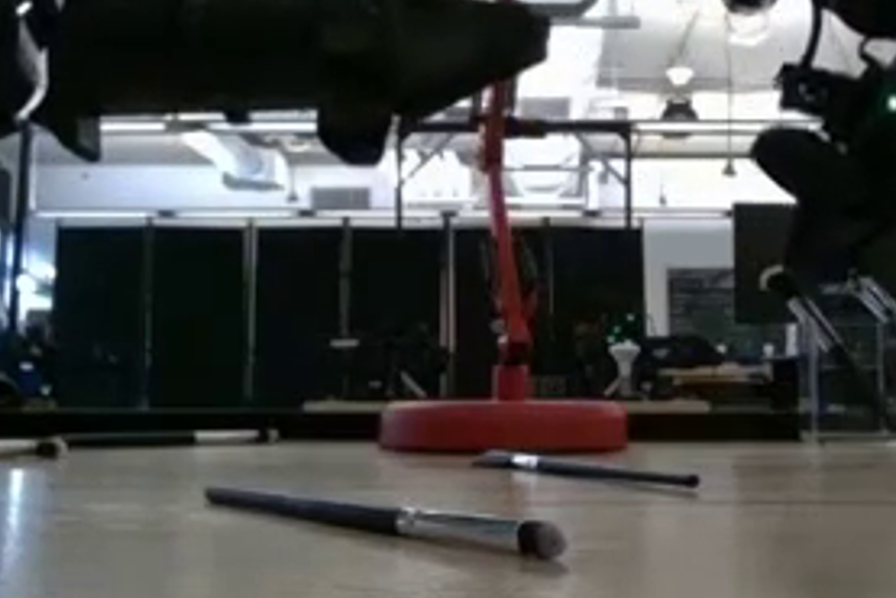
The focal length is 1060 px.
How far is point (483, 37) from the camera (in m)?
0.456
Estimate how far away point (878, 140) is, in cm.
63.7
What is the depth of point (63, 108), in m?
0.443
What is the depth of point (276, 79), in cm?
45.0
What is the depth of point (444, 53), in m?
0.447
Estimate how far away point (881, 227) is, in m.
0.689
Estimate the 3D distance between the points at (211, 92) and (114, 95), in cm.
4.4
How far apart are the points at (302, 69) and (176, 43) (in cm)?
5.2
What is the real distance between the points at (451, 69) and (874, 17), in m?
0.320
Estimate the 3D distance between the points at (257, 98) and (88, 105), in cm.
7.1
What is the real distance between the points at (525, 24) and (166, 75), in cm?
15.5
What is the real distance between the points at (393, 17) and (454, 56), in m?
0.033
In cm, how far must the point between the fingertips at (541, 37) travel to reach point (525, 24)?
1.9
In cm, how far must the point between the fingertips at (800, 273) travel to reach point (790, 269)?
2.1
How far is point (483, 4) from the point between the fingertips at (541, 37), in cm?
3.5
